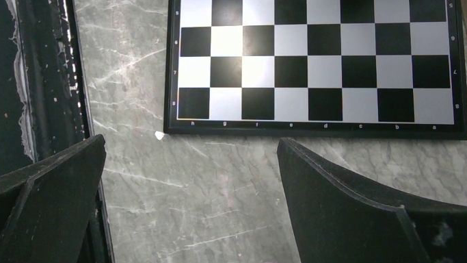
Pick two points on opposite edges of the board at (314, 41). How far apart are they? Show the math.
Physical size ≈ 27.8 cm
Edge pixels: (167, 41), (462, 41)
Size in pixels = 462 - 167 = 295 px
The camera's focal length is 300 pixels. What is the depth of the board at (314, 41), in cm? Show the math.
Distance = focal length · physical size / size in pixels = 300 · 27.8 / 295 = 28.3 cm
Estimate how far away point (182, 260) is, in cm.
29.9
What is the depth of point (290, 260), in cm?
28.6
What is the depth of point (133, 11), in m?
0.335
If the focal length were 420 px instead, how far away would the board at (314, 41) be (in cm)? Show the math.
Distance = focal length · physical size / size in pixels = 420 · 27.8 / 295 = 39.6 cm
